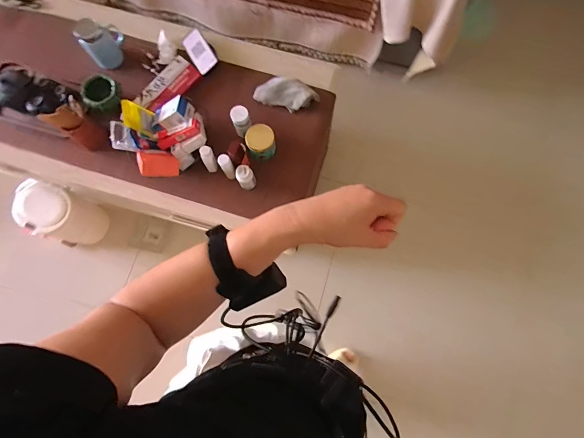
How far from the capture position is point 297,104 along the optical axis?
1.042 metres

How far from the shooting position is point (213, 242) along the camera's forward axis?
34.9 centimetres

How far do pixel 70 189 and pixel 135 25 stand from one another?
0.743m

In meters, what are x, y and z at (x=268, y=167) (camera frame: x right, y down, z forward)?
(-0.071, -0.157, 1.023)

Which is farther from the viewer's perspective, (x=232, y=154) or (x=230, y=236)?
(x=232, y=154)

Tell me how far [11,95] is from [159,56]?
0.458 metres

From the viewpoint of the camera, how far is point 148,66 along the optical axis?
110.1cm

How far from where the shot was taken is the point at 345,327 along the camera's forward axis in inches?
53.84

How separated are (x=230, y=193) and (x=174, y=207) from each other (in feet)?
0.883

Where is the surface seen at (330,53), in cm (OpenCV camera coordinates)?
(16.7, -71.1, 142.6)

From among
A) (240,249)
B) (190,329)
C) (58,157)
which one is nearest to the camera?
(240,249)

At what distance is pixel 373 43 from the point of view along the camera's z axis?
142.9cm

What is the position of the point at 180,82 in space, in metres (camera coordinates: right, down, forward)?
(-0.350, -0.432, 1.069)

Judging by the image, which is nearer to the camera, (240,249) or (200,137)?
(240,249)

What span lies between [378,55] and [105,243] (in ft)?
4.748

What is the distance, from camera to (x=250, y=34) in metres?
1.463

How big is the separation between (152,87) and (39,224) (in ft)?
2.109

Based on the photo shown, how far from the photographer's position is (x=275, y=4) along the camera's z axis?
1.344 m

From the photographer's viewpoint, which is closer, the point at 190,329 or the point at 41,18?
the point at 190,329

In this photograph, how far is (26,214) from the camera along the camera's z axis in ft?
3.990

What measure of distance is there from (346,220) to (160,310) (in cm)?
22.3

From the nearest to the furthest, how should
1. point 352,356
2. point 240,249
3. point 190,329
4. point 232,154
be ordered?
point 240,249
point 190,329
point 232,154
point 352,356

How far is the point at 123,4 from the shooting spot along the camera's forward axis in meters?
1.526
